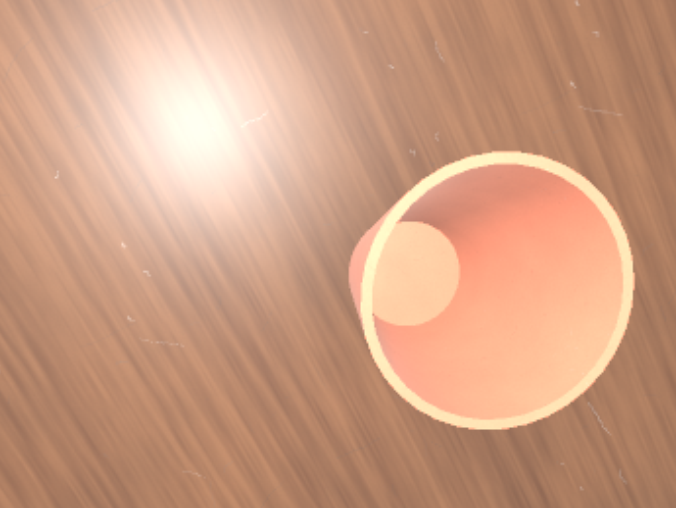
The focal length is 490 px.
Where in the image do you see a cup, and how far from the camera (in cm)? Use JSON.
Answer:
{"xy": [494, 289], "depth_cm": 20.2}

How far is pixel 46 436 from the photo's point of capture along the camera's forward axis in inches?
8.22

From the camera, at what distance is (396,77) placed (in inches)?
8.99

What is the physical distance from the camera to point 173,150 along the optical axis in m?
0.215

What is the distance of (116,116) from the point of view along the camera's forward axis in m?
0.212
